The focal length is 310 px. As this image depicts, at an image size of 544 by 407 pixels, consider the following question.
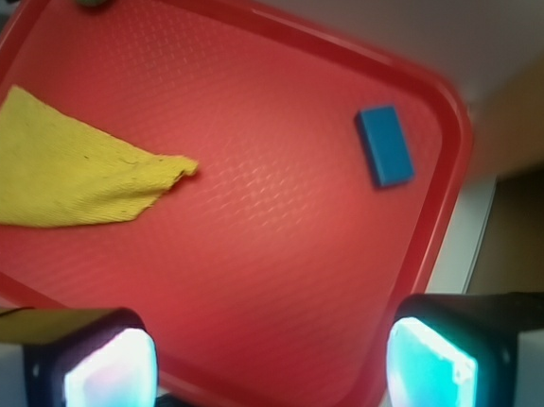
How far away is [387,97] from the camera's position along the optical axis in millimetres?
316

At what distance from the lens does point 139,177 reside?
0.892ft

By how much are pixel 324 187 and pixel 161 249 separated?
0.530 ft

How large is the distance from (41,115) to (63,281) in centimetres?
16.5

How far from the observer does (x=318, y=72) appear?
0.315 meters

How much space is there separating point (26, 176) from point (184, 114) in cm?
16.2

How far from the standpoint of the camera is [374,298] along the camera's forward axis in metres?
0.287

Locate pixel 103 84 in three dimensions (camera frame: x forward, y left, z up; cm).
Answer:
(29.5, 16.5, 11.7)

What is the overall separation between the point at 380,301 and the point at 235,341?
5.44 inches

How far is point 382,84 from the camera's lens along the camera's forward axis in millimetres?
318

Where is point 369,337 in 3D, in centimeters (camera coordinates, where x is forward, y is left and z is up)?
(28.1, -9.0, -12.3)

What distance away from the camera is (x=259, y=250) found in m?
0.284

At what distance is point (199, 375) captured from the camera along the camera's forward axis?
0.256 metres

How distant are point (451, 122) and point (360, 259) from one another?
0.529 ft

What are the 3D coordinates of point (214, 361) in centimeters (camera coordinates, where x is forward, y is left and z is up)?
(26.5, 5.0, -13.9)

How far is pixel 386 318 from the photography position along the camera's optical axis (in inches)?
11.04

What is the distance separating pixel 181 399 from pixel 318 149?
25.3 centimetres

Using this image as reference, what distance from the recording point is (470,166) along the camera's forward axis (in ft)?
0.989
